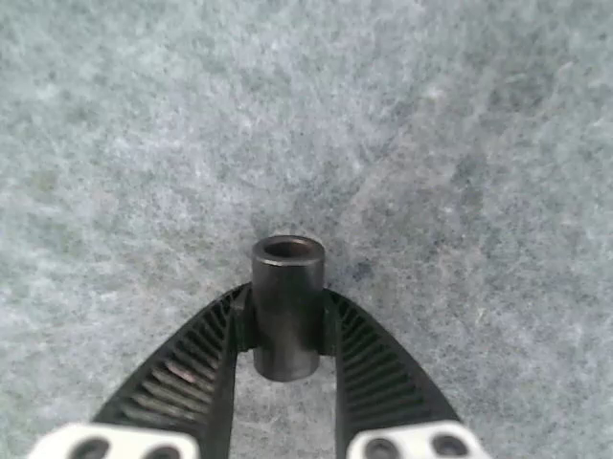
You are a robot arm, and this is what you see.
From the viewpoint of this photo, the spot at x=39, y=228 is 0.113 m away.
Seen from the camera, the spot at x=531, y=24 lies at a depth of 0.110 m.
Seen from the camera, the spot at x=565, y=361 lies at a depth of 0.133 m.
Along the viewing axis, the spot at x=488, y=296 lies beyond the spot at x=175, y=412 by 0.047 m.
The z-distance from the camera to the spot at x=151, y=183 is 0.113 m.
